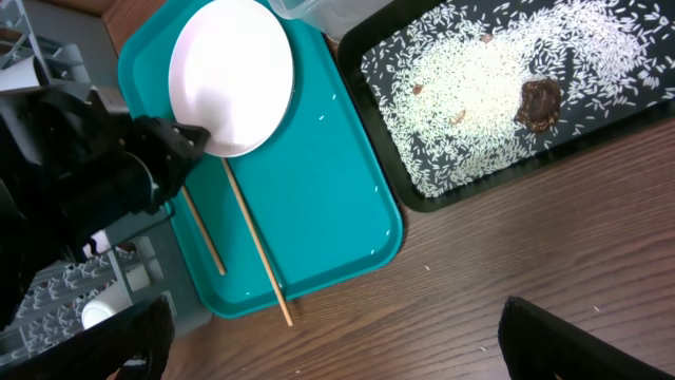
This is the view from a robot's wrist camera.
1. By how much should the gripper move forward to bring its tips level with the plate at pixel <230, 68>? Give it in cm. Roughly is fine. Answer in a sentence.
Ignoring sideways offset, the plate at pixel <230, 68> is ahead of the fingertips along the gripper's pointing direction by 37 cm.
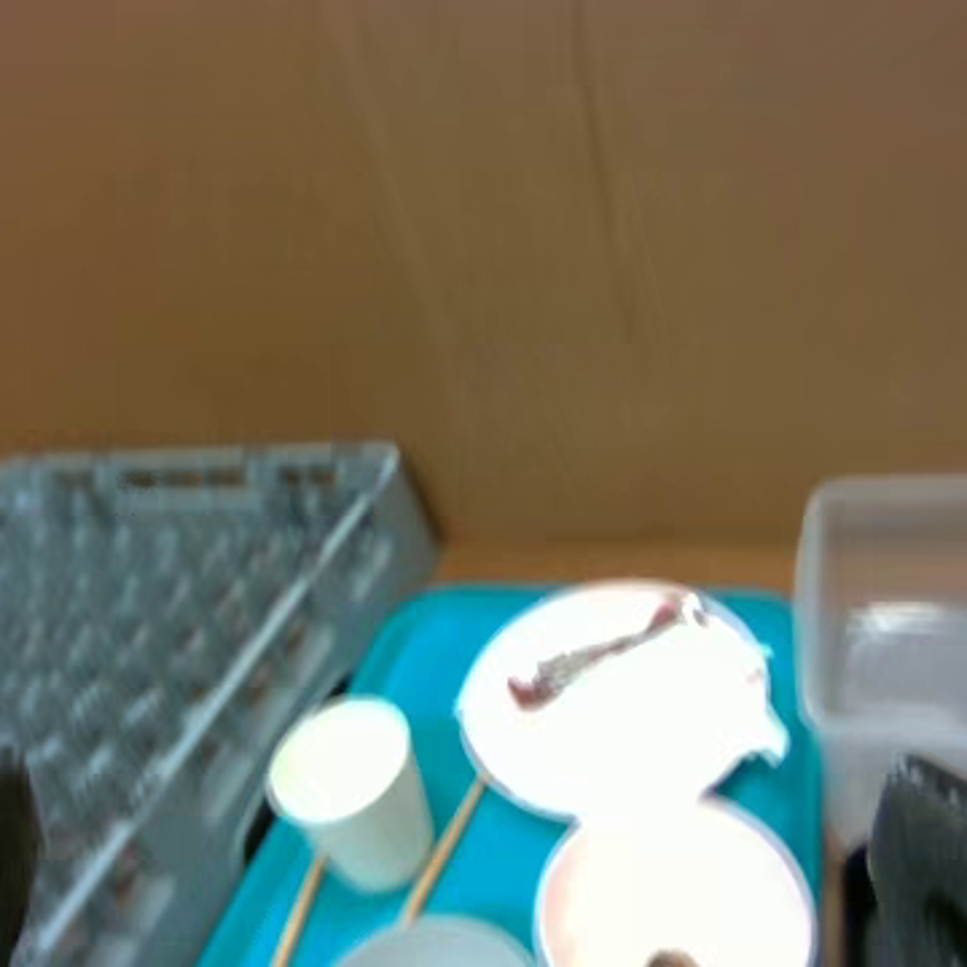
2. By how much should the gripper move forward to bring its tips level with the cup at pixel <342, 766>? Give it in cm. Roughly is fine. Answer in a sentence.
Ignoring sideways offset, the cup at pixel <342, 766> is ahead of the fingertips along the gripper's pointing direction by 29 cm.
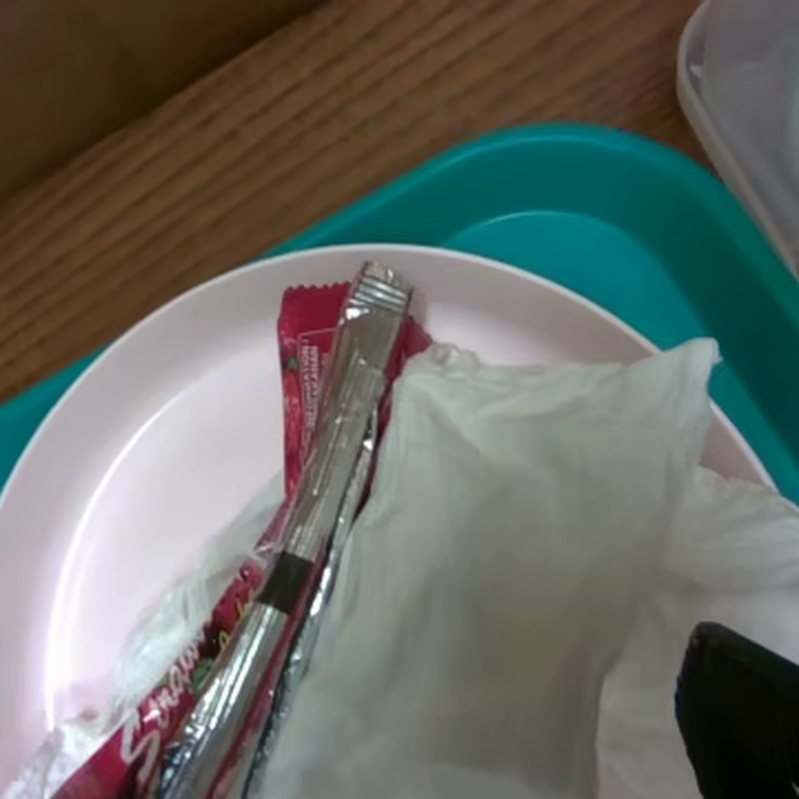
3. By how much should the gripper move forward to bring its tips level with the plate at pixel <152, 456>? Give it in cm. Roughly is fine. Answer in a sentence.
Ignoring sideways offset, the plate at pixel <152, 456> is ahead of the fingertips along the gripper's pointing direction by 9 cm.
